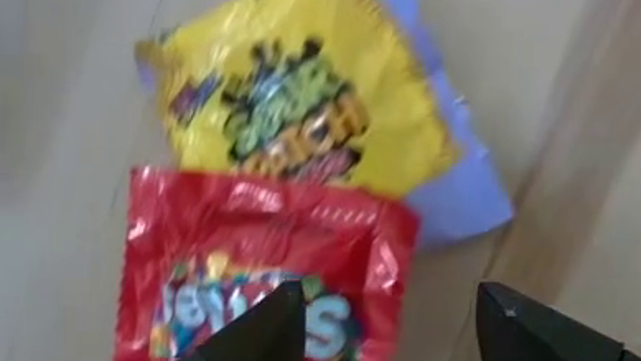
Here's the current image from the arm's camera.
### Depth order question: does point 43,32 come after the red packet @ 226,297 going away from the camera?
Yes.

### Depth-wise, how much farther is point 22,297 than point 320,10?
1.1 inches.

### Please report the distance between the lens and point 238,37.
5.4 inches.

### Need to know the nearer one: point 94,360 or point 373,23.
Point 373,23.

